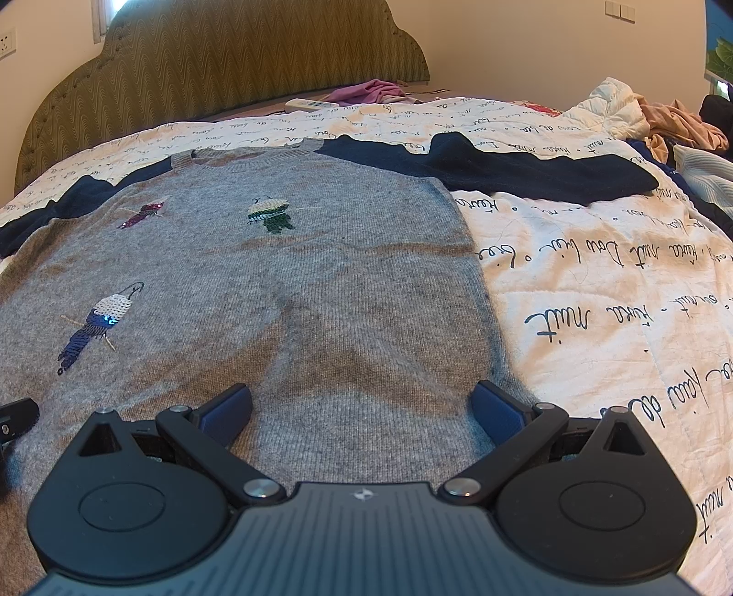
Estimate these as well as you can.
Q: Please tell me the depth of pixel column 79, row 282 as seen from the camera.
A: 195 mm
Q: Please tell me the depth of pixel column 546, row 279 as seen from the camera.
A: 192 mm
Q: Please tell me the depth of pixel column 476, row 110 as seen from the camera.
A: 577 mm
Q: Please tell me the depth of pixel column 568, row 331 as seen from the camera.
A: 159 mm
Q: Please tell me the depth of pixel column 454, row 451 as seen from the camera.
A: 115 mm
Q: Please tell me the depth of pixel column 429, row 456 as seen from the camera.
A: 114 mm
